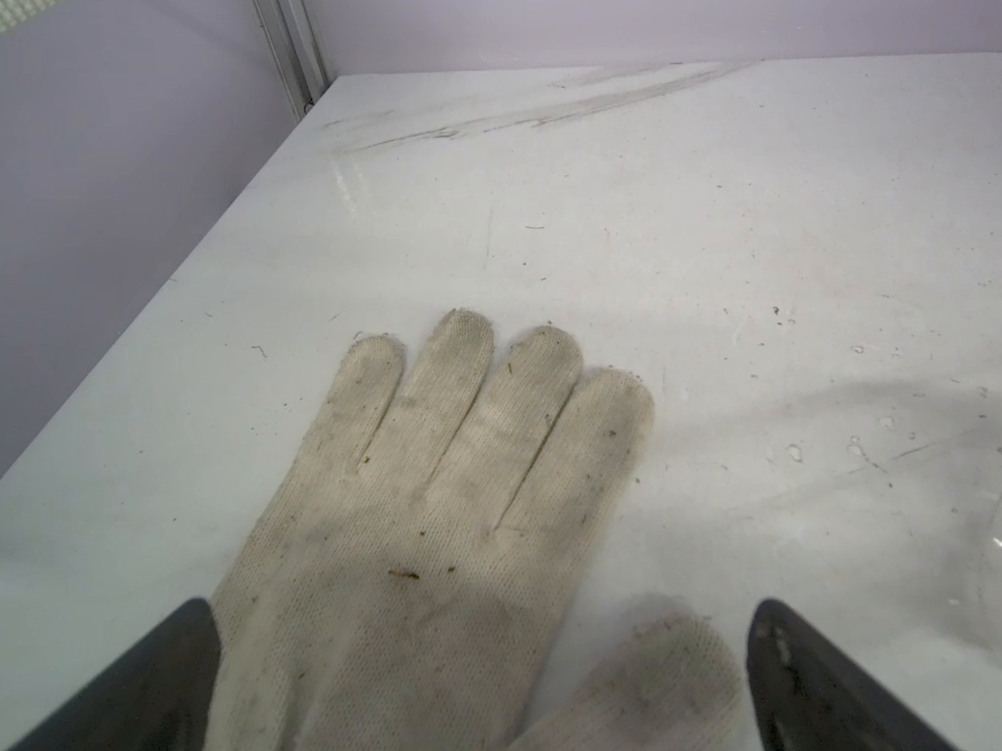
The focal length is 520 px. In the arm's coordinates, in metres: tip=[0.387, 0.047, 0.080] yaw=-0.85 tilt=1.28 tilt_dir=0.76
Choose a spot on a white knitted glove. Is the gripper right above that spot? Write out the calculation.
White knitted glove: at (389, 601)
Going straight down, the gripper lands at: (513, 716)
Offset right in the picture ≈ -0.034 m
Offset up in the picture ≈ 0.028 m
Picture right, in the arm's axes = (cos(yaw), sin(yaw)) = (cos(-0.85), sin(-0.85)) = (0.660, -0.751)
Picture up, in the arm's axes = (-sin(yaw), cos(yaw)) = (0.751, 0.660)
Move = offset right · picture right + offset up · picture up = -0.034 · (0.660, -0.751) + 0.028 · (0.751, 0.660) = (-0.001, 0.044) m
New position = tip + move = (0.387, 0.047) + (-0.001, 0.044) = (0.386, 0.091) m
Distance to move = √((-0.001)² + 0.044²) = 0.044 m
Lined up (within 0.02 m)? 0.044 ≥ 0.02, so no
